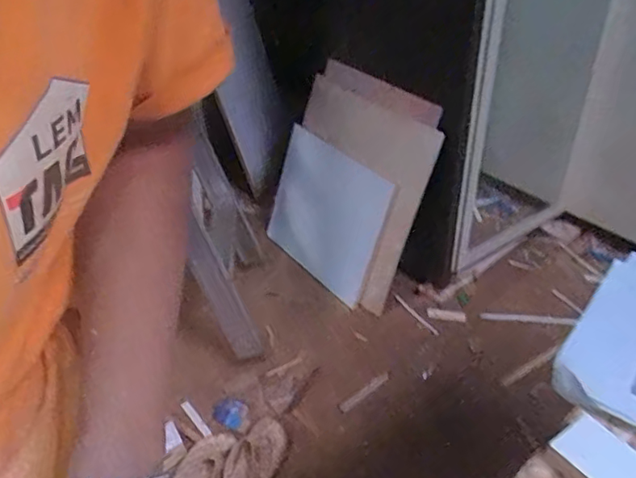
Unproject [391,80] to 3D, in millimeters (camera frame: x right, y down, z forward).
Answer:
(222, -478, 1623)

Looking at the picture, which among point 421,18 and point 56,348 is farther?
point 421,18

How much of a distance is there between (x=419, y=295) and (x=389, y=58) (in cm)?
73.6

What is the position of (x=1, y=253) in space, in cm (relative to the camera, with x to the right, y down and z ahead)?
(-13.9, 0.7, 23.6)

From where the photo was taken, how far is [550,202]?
187.0 centimetres

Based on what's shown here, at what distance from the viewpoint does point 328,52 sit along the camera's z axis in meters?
1.735

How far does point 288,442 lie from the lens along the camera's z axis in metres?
1.365

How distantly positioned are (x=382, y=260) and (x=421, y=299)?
192 mm

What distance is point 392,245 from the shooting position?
164.0 centimetres

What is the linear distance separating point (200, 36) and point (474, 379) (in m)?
1.402

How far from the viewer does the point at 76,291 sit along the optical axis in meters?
0.340

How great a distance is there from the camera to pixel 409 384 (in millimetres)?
1551

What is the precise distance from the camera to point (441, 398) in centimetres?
151.5

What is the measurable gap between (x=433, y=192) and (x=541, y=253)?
0.590m

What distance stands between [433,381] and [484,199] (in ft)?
2.754

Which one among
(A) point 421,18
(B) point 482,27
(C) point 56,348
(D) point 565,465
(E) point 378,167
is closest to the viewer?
(C) point 56,348

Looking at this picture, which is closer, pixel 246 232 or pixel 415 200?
pixel 415 200

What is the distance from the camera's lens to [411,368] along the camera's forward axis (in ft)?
5.166

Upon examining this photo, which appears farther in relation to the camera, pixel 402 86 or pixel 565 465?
pixel 402 86

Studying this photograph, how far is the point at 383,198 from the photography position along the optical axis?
1633 mm

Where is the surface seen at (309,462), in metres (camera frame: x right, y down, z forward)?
(-0.021, 0.560, 1.351)

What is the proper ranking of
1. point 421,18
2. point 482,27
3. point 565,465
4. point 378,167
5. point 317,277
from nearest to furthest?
point 565,465
point 482,27
point 421,18
point 378,167
point 317,277

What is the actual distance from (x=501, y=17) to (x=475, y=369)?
3.080ft
